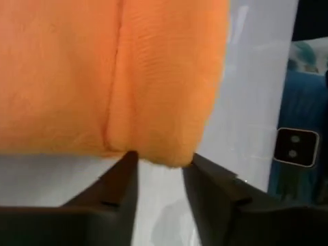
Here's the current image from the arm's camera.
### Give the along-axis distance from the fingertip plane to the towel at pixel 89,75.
0.8 cm

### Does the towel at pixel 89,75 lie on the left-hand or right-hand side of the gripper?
left

